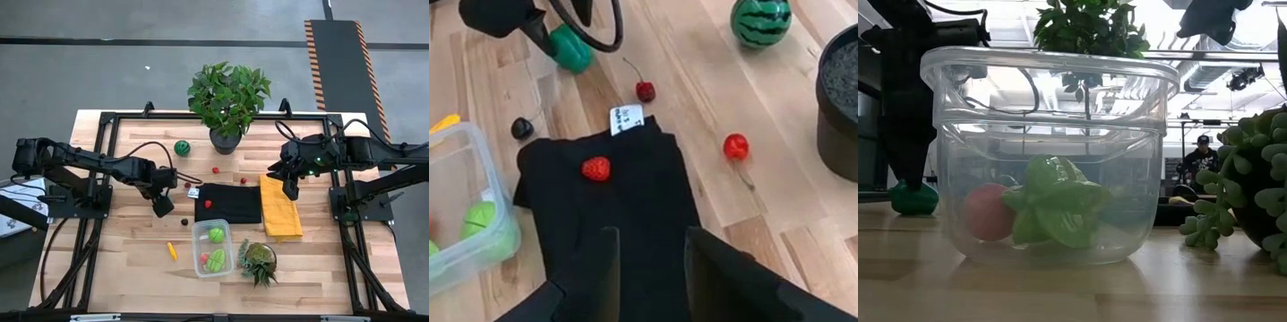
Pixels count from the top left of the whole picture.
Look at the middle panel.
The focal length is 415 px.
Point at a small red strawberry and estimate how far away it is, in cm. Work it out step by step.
Position in the image: (596, 169)
Opposite edges: (580, 169), (612, 169)
Apparent size = 612 − 580 = 32 px
Real size ≈ 3.1 cm
Distance from the camera = focal length × real size ÷ apparent size = 415 × 3.1 ÷ 32 = 40.2 cm
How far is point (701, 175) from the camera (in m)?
0.40
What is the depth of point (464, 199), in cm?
43.2
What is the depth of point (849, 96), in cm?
31.8
